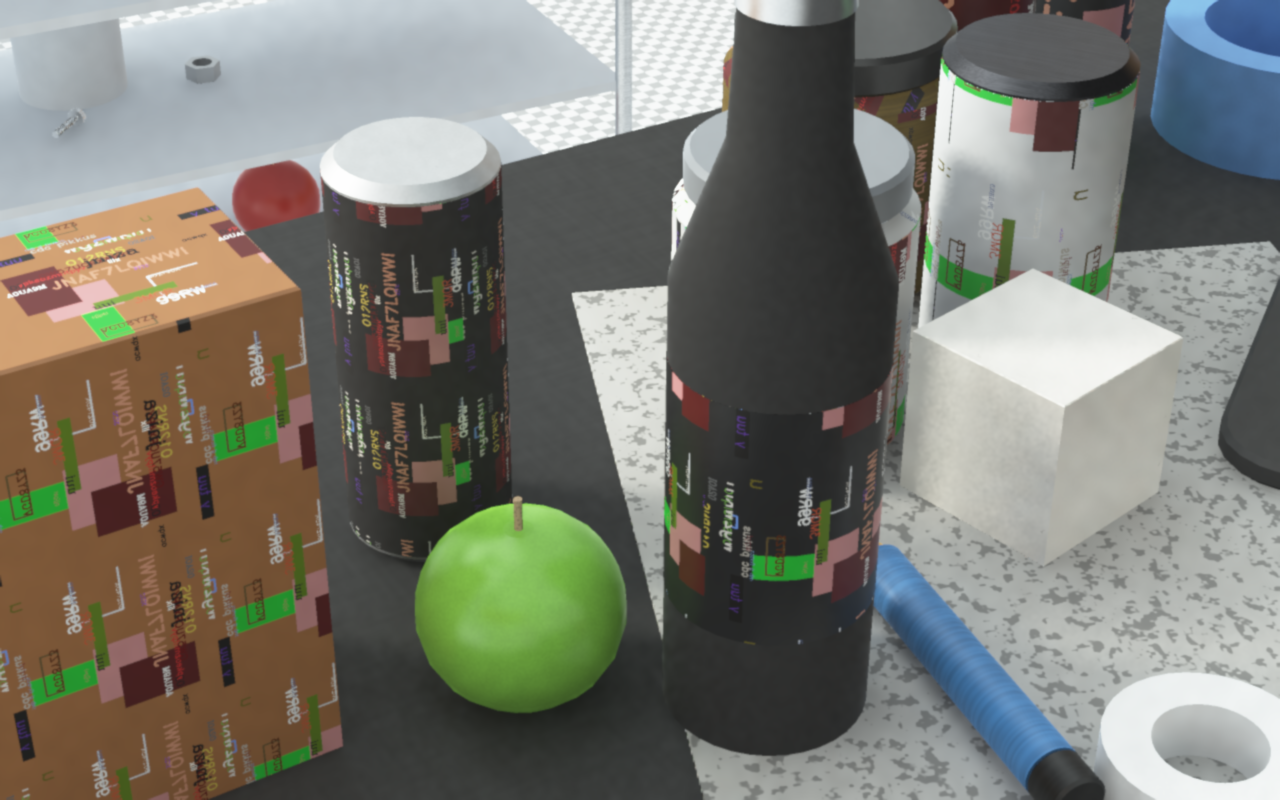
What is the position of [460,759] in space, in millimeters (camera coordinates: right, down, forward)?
(-51, 101, 610)

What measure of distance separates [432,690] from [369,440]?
3.19 inches

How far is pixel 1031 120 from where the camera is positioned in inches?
27.80

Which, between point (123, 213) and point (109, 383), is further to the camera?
point (123, 213)

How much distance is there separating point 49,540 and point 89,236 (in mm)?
81

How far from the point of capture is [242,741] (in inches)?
23.30

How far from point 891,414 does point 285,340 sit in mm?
257

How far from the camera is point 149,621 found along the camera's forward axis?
555 millimetres

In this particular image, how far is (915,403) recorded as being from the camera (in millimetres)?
701

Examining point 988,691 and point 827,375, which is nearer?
point 827,375

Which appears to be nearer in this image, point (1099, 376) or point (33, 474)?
point (33, 474)

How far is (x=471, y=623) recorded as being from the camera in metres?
0.595

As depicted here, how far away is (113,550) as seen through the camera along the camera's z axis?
539mm

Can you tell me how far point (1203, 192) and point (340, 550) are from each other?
1.369ft

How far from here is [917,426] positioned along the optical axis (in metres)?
0.705

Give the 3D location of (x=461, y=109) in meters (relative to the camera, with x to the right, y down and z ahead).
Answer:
(-0.148, -0.241, 1.793)

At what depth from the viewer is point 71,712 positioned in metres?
0.555
